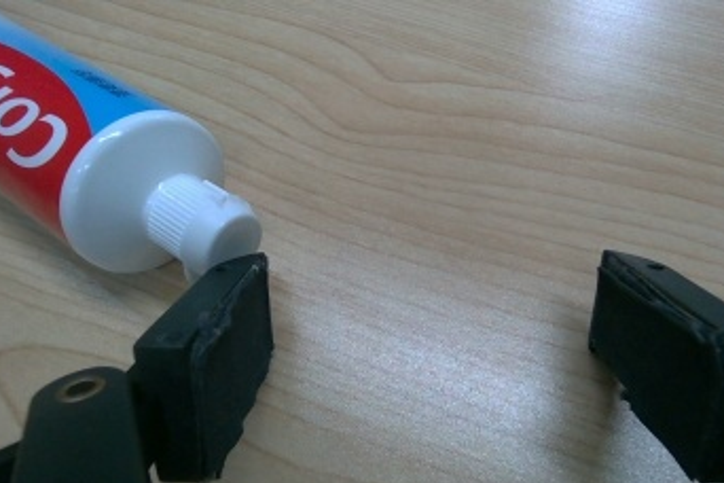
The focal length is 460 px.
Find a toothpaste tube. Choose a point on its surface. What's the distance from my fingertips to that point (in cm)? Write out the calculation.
Where the fingertips would meet: pixel (427, 280), depth ≈ 11.2 cm
Toothpaste tube: pixel (106, 164), depth ≈ 8.8 cm
Ahead = object depth - fingertip depth = 8.8 - 11.2 = -2.4 cm
Right of the fingertips ≈ -6.3 cm
Down from the fingertips ≈ -2.4 cm
Total distance = √(ahead² + right² + down²) = √((-2.4)² + (-6.3)² + (-2.4)²) = 7.2 cm
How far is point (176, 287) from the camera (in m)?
0.12
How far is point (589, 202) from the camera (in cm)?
12.6
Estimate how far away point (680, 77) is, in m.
0.15
